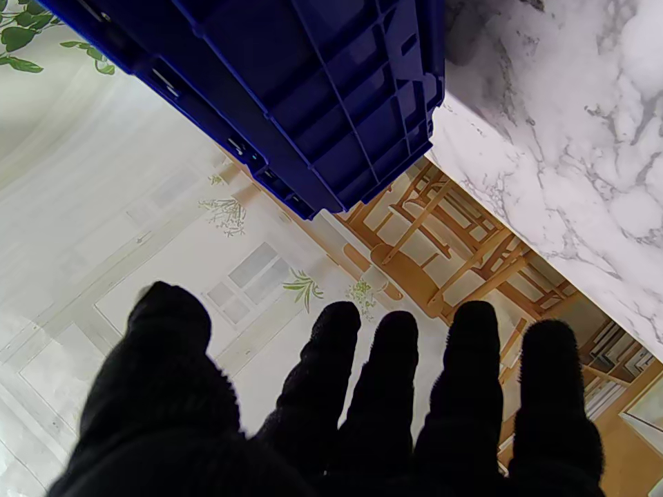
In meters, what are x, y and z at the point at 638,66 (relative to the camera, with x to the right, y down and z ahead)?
(0.127, -0.075, 0.150)

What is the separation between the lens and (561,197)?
10.86 inches

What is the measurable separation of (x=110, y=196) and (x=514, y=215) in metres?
0.713

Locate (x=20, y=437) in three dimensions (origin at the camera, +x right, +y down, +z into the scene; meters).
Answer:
(-0.528, 0.323, 0.654)

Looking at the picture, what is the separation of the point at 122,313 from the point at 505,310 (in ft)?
2.267

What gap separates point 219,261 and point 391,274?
32.4 cm

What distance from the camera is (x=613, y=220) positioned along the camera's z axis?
243mm

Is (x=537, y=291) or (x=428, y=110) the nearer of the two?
(x=428, y=110)

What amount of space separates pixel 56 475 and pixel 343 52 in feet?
2.686

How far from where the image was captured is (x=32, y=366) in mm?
668

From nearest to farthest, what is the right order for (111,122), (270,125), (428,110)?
(270,125) → (428,110) → (111,122)

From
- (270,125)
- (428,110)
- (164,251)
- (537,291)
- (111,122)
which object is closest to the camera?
(270,125)

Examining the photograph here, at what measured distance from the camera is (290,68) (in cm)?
15.1

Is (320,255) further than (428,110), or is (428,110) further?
(320,255)

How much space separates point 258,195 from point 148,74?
63.6 centimetres

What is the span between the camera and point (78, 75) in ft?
2.480

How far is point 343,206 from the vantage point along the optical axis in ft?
0.843

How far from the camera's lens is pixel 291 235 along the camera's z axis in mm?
734

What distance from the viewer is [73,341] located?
674 mm

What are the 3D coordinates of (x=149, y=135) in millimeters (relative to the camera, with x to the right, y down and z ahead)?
(-359, -223, 782)

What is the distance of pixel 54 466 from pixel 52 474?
0.014 m

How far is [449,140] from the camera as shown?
36.3 centimetres

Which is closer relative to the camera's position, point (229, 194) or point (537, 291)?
point (537, 291)
